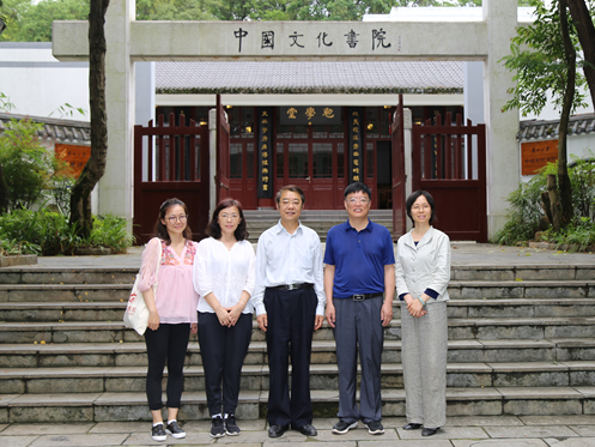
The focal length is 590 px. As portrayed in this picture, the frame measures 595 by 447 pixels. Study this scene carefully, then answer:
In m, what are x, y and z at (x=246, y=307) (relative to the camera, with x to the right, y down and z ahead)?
(-0.33, 0.53, 3.80)

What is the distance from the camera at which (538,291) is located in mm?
5369

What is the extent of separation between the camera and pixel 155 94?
546 inches

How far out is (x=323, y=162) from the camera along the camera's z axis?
606 inches

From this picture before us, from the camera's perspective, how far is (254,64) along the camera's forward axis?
1585 cm

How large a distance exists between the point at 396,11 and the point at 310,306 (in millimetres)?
16876

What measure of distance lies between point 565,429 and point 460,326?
1216 millimetres

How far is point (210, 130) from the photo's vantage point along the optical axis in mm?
9693

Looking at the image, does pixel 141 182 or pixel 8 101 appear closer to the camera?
pixel 141 182

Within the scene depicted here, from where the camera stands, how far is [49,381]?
170 inches

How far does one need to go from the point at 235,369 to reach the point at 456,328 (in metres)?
2.02

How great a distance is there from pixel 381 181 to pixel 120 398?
11.9m

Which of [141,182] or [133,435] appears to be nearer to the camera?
[133,435]

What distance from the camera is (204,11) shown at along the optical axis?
93.0 feet

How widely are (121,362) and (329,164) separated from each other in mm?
11325

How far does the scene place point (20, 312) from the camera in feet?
16.8

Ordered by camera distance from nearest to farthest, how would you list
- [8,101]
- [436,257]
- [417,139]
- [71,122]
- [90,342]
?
[436,257] → [90,342] → [417,139] → [71,122] → [8,101]

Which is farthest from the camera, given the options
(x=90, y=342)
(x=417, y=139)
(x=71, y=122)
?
(x=71, y=122)

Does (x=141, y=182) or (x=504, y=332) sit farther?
(x=141, y=182)

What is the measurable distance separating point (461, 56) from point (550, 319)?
621cm

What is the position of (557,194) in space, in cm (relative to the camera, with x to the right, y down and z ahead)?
(394, -44, 903)

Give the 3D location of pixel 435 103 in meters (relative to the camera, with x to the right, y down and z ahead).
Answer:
(3.31, -2.88, 14.29)

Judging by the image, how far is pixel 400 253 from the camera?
3.90 metres
